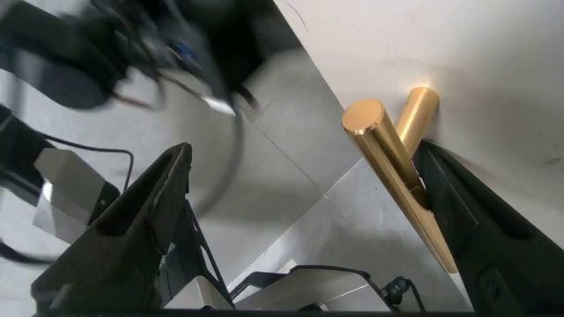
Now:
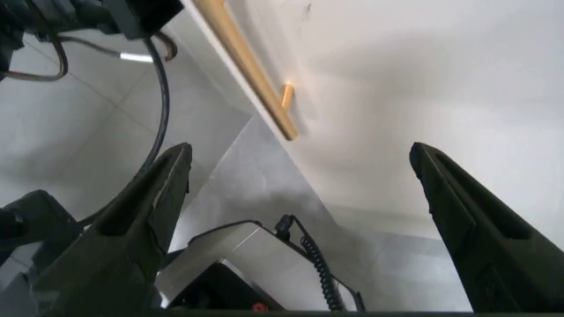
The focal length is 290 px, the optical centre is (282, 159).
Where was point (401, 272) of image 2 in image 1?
out of view
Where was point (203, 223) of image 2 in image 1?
[309, 242]
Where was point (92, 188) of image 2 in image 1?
[220, 193]
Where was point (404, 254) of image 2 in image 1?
out of view
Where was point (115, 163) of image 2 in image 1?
[242, 174]
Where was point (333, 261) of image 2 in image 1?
out of view
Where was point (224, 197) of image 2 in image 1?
[335, 222]
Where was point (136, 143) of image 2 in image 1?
[263, 159]
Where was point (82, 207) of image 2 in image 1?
[210, 206]
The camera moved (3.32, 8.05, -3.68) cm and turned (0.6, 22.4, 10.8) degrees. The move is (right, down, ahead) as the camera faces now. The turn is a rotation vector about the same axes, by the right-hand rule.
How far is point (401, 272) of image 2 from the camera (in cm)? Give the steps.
In image 1: out of view, so can't triangulate
Depth ~ 65.2 cm
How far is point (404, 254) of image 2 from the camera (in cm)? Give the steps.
In image 1: out of view, so can't triangulate
Depth ~ 65.7 cm
